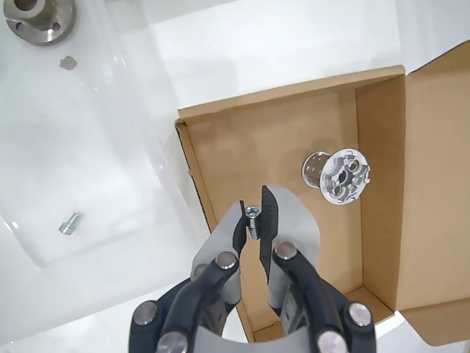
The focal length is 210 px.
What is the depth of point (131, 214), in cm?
23.4
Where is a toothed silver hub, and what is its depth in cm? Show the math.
Location: (338, 177)
Edges: (333, 153), (340, 205)
Span in pixels = √((340 - 333)² + (205 - 153)²) = 52 px
Physical span ≈ 5.6 cm
Distance = focal length × physical span / span in pixels = 210 × 5.6 / 52 = 22.6 cm
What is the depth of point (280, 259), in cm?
8.6
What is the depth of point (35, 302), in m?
0.231
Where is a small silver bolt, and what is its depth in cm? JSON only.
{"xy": [253, 220], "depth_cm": 11.5}
